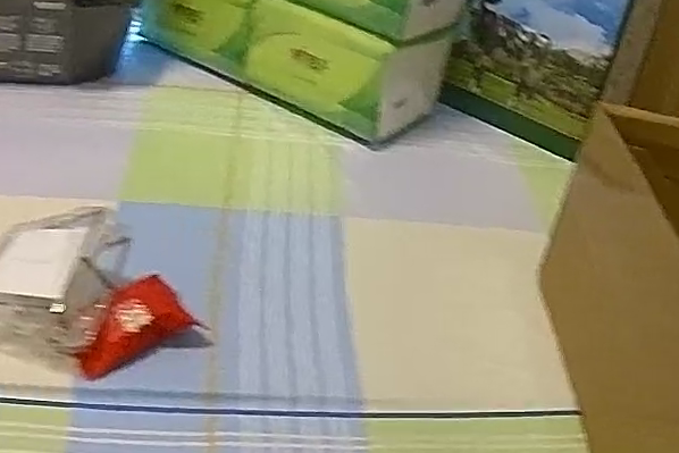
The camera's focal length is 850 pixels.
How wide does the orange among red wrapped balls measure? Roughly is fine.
No orange among red wrapped balls in this image.
